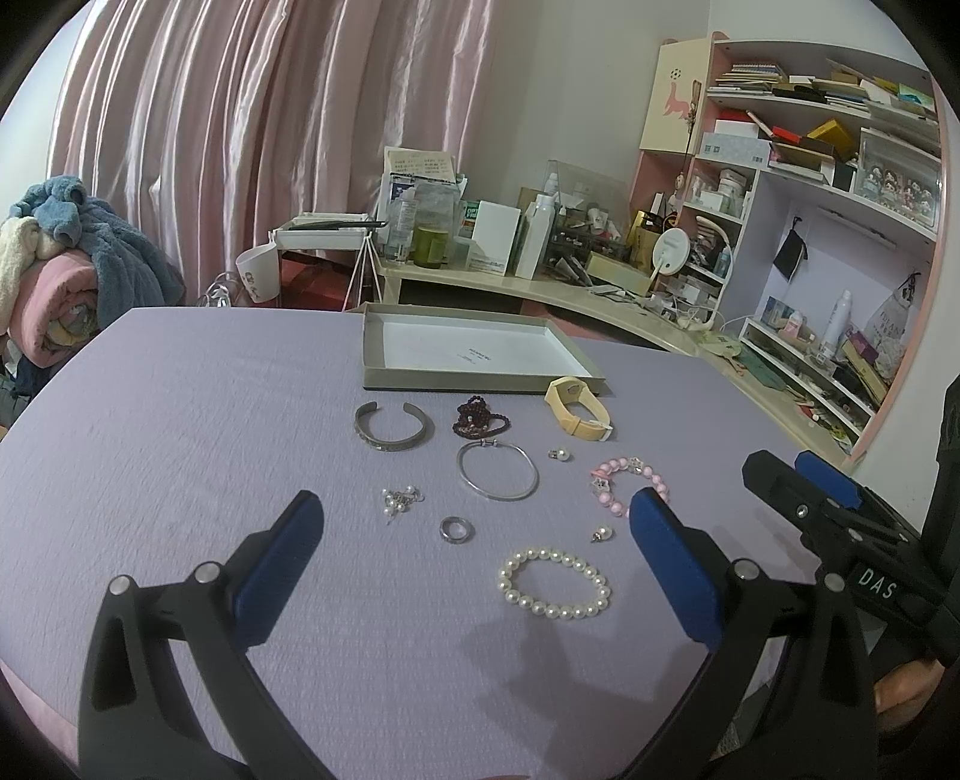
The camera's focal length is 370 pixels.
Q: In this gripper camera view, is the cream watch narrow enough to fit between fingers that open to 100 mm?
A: yes
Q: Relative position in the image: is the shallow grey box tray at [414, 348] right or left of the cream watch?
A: left
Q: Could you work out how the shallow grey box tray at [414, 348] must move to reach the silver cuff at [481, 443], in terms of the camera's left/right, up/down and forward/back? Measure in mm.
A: 86 mm to the right, then 105 mm down, then 137 mm back
